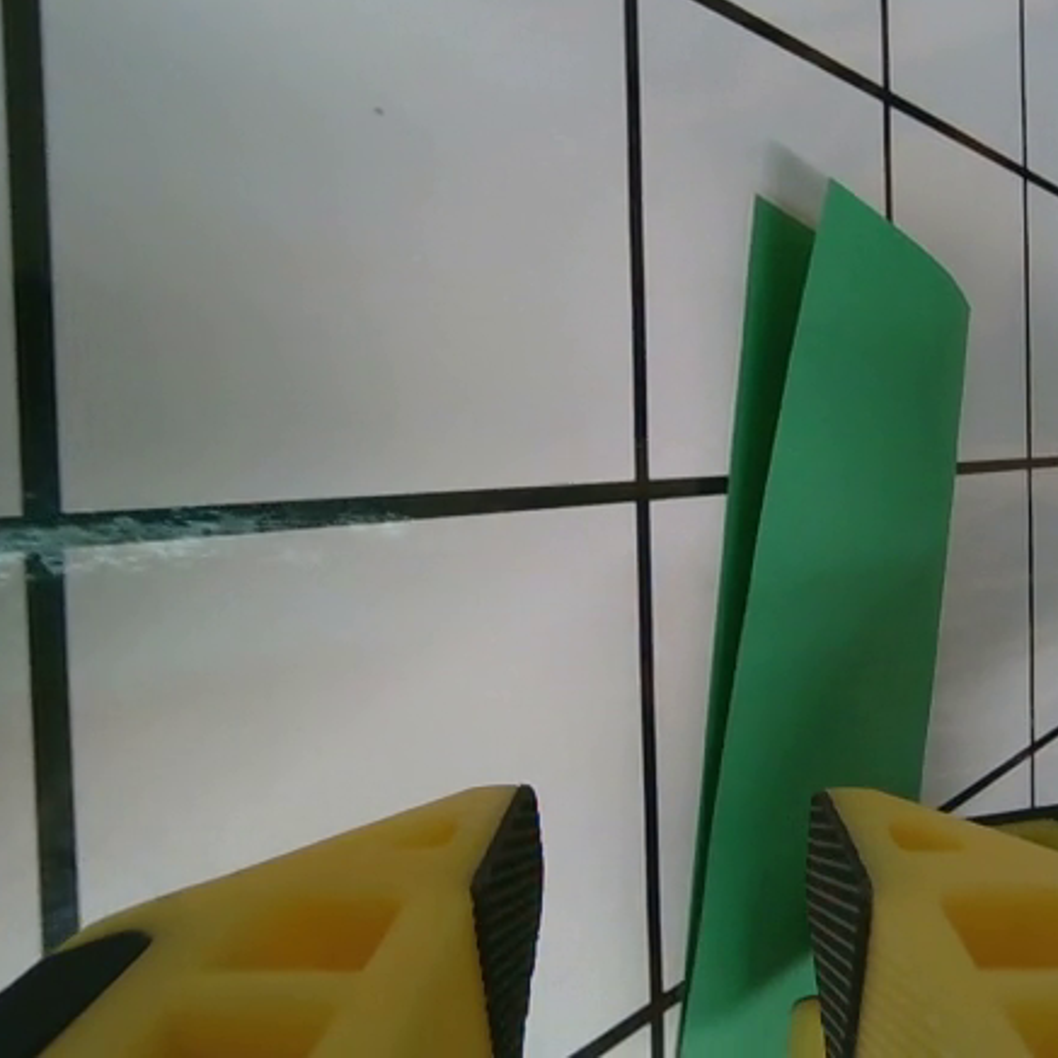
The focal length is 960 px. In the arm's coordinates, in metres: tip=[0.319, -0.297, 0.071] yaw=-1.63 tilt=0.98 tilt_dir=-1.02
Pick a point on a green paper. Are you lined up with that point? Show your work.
Green paper: at (846, 439)
Going straight down, the gripper lands at: (331, 737)
Offset right in the image ≈ 0.130 m
Offset up in the image ≈ 0.049 m
Image right, in the arm's axes = (cos(yaw), sin(yaw)) = (cos(-1.63), sin(-1.63)) = (-0.059, -0.998)
Image up, in the arm's axes = (-sin(yaw), cos(yaw)) = (0.998, -0.059)
Move = offset right × image right + offset up × image up = 0.130 × (-0.059, -0.998) + 0.049 × (0.998, -0.059) = (0.041, -0.133) m
Goal = tip + move = (0.319, -0.297) + (0.041, -0.133) = (0.360, -0.430) m
Length of the move = √(0.041² + (-0.133)²) = 0.139 m
Lined up (within 0.02 m)? 0.139 ≥ 0.02, so no
